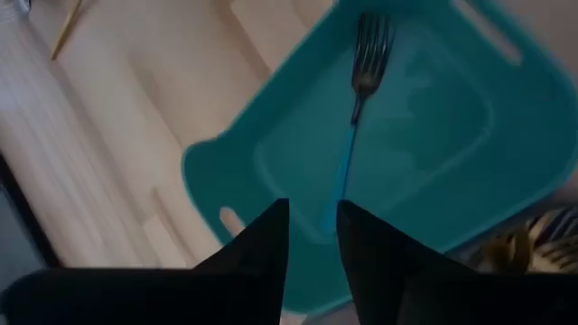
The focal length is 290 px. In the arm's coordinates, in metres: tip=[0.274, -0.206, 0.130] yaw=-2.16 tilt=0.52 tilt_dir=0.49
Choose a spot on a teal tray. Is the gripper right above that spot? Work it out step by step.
Teal tray: at (506, 181)
Where the gripper would land: (382, 172)
Offset right in the picture ~ 0.080 m
Offset up in the picture ~ -0.001 m
Picture right, in the arm's axes = (cos(yaw), sin(yaw)) = (cos(-2.16), sin(-2.16)) = (-0.556, -0.831)
Picture up, in the arm's axes = (-sin(yaw), cos(yaw)) = (0.831, -0.556)
Move = offset right * picture right + offset up * picture up = 0.080 * (-0.556, -0.831) + (-0.001) * (0.831, -0.556) = (-0.045, -0.066) m
Goal = tip + move = (0.274, -0.206) + (-0.045, -0.066) = (0.229, -0.272) m
Distance to move = sqrt((-0.045)**2 + (-0.066)**2) = 0.080 m
Lined up (within 0.02 m)? 0.080 >= 0.02, so no
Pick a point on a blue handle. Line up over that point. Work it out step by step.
Blue handle: at (355, 126)
Where the gripper would land: (382, 172)
Offset right in the picture ~ -0.021 m
Offset up in the picture ~ 0.035 m
Picture right, in the arm's axes = (cos(yaw), sin(yaw)) = (cos(-2.16), sin(-2.16)) = (-0.556, -0.831)
Picture up, in the arm's axes = (-sin(yaw), cos(yaw)) = (0.831, -0.556)
Move = offset right * picture right + offset up * picture up = -0.021 * (-0.556, -0.831) + 0.035 * (0.831, -0.556) = (0.041, -0.002) m
Goal = tip + move = (0.274, -0.206) + (0.041, -0.002) = (0.315, -0.208) m
Distance to move = sqrt(0.041**2 + (-0.002)**2) = 0.041 m
Lined up to begin with (within 0.02 m)? 0.041 >= 0.02, so no
